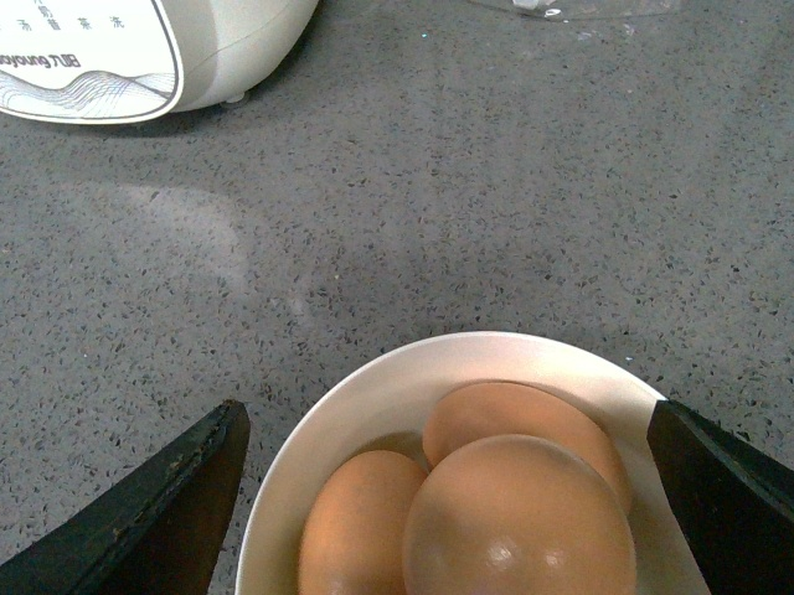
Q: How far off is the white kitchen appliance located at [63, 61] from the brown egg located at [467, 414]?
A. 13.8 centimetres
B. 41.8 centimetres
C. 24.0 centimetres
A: C
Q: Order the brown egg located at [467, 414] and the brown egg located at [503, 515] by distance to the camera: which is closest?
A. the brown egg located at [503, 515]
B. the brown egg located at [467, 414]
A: A
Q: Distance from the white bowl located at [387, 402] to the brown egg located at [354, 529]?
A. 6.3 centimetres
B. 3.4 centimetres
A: B
